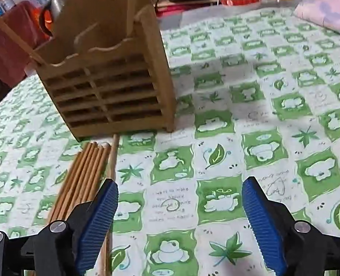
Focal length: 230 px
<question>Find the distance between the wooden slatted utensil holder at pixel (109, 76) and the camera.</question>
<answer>22.5 cm</answer>
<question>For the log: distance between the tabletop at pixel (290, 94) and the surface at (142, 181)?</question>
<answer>20.3 cm</answer>
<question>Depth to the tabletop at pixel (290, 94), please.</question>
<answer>24.9 cm</answer>
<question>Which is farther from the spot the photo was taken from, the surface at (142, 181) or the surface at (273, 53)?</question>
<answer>the surface at (273, 53)</answer>
